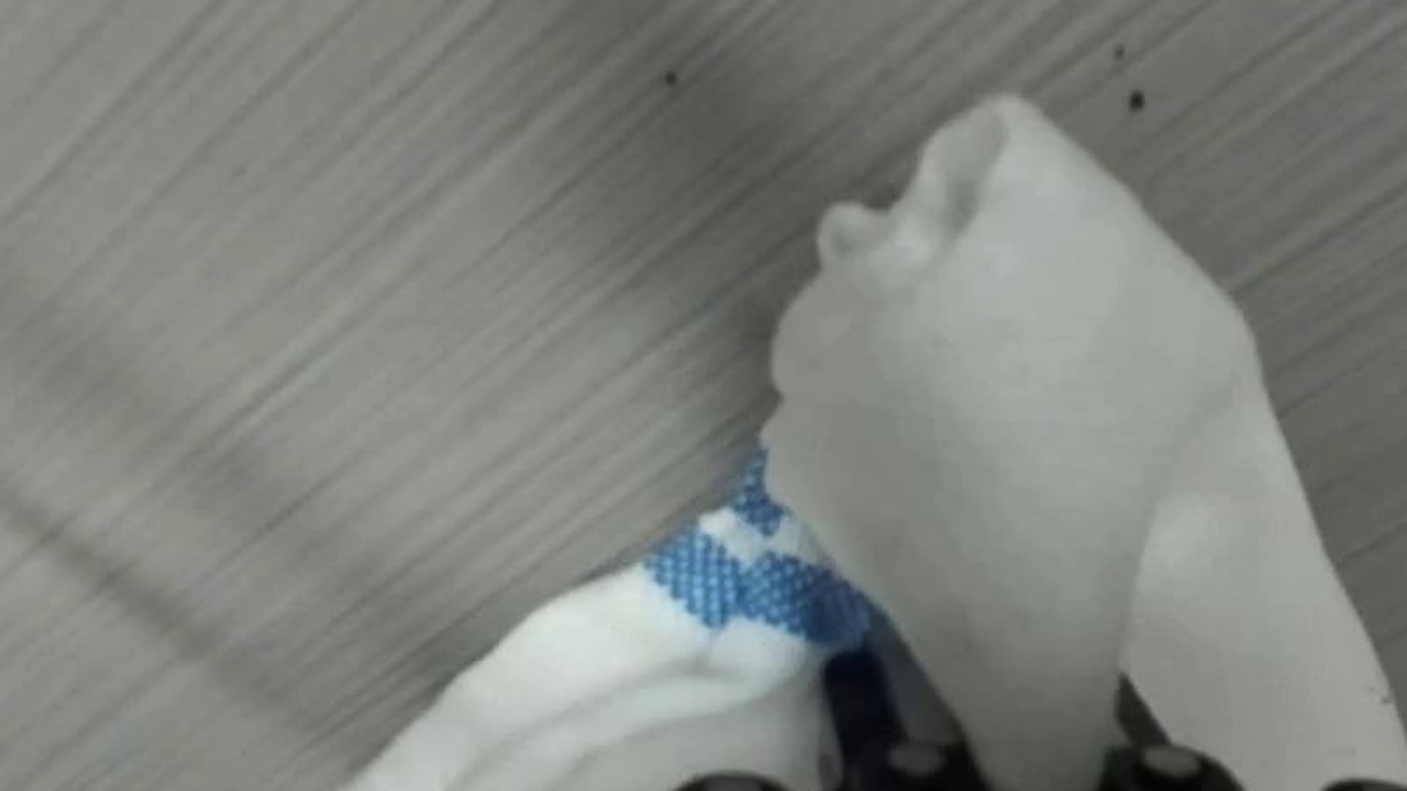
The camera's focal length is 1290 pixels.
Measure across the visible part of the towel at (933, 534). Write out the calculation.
True span ≈ 12.1 cm
Opposite edges: (428, 710), (1275, 416)
Apparent span = √((1275 - 428)² + (710 - 416)²) = 897 px
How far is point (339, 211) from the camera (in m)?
0.151
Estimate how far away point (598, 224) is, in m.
0.153
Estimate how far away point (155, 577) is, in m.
0.180
